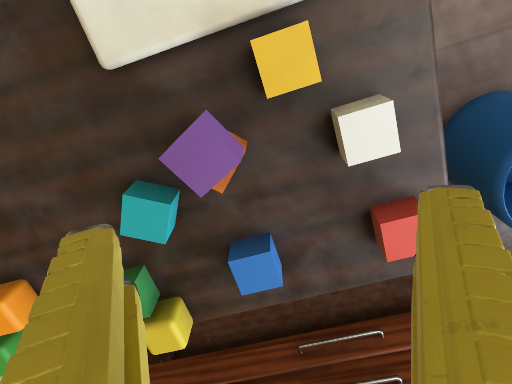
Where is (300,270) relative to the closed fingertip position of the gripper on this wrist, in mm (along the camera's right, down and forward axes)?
(55, 82, 304)

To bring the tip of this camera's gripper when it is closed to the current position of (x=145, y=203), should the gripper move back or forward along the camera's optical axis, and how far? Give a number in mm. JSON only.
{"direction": "forward", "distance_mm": 221}

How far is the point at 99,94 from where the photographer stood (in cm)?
36.2

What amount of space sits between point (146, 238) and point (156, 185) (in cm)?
6.4

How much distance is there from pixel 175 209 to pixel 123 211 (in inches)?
2.38

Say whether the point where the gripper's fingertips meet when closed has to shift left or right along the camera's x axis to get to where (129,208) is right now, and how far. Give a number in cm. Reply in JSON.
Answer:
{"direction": "left", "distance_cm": 14.6}

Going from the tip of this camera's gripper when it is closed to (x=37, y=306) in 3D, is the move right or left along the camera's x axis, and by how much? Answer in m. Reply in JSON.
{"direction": "left", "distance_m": 0.067}

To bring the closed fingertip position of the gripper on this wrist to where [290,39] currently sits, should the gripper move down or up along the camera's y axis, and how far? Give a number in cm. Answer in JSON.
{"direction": "up", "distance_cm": 16.0}

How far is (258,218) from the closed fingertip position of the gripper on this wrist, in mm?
273

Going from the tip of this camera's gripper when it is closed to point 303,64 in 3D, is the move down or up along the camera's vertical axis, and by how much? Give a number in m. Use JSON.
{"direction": "up", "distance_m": 0.141}

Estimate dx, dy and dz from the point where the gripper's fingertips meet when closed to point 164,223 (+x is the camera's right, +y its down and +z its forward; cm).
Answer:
(-10.9, 1.1, 23.1)

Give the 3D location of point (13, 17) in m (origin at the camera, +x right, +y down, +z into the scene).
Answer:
(-0.245, -0.176, 0.334)

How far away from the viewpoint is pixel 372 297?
136.9cm

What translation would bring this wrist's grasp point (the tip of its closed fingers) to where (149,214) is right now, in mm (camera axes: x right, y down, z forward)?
(-125, 1, 227)

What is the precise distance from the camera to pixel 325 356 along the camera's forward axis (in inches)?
46.75

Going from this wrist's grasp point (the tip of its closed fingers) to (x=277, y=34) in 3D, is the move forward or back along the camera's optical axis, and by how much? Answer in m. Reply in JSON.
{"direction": "forward", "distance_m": 0.148}

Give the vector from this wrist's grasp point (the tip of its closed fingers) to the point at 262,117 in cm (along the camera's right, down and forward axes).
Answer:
(0.2, -10.7, 22.1)

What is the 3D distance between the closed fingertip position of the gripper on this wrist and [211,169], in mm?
169

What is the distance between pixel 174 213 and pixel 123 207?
6.0 centimetres

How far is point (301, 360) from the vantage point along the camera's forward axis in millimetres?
1203
